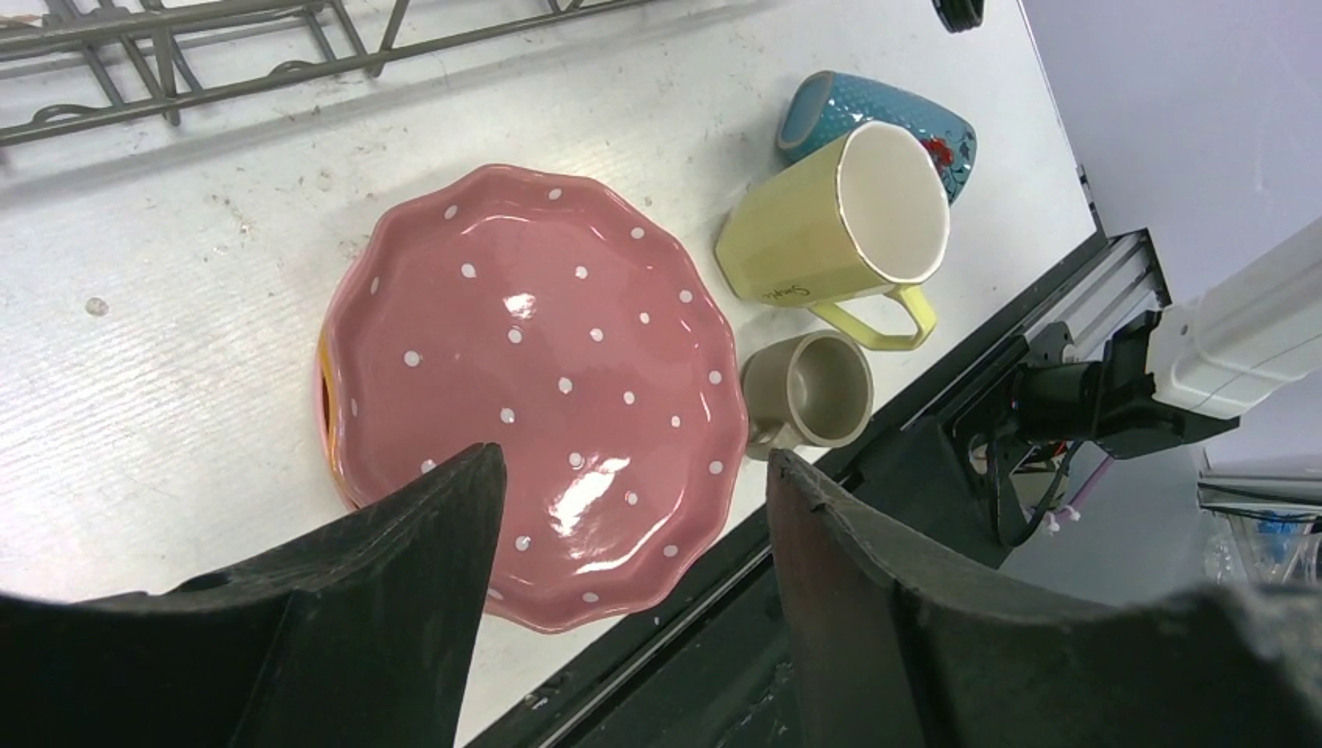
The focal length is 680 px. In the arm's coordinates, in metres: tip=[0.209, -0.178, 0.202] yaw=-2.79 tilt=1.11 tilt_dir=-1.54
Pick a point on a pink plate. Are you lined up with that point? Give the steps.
Pink plate: at (526, 334)
Spot straight below the gripper: (425, 463)
Error right in the image ~ 0.029 m
Error up in the image ~ 0.055 m
Image right, in the arm's axes = (cos(yaw), sin(yaw)) = (cos(-2.79), sin(-2.79)) = (-0.939, -0.344)
Image up, in the arm's axes = (-sin(yaw), cos(yaw)) = (0.344, -0.939)
Move = error right * image right + error up * image up = 0.029 * (-0.939, -0.344) + 0.055 * (0.344, -0.939) = (-0.008, -0.062) m
New position = tip + move = (0.209, -0.178) + (-0.008, -0.062) = (0.201, -0.240) m
Distance to move = sqrt((-0.008)**2 + (-0.062)**2) = 0.063 m
Lined up (within 0.02 m)? 0.063 >= 0.02, so no
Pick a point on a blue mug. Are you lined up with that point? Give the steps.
Blue mug: at (842, 100)
Spot straight below the gripper: (425, 463)
Error right in the image ~ 0.213 m
Error up in the image ~ 0.214 m
Image right, in the arm's axes = (cos(yaw), sin(yaw)) = (cos(-2.79), sin(-2.79)) = (-0.939, -0.344)
Image up, in the arm's axes = (-sin(yaw), cos(yaw)) = (0.344, -0.939)
Move = error right * image right + error up * image up = 0.213 * (-0.939, -0.344) + 0.214 * (0.344, -0.939) = (-0.126, -0.274) m
New position = tip + move = (0.209, -0.178) + (-0.126, -0.274) = (0.083, -0.452) m
Distance to move = sqrt((-0.126)**2 + (-0.274)**2) = 0.302 m
Lined up (within 0.02 m)? 0.302 >= 0.02, so no
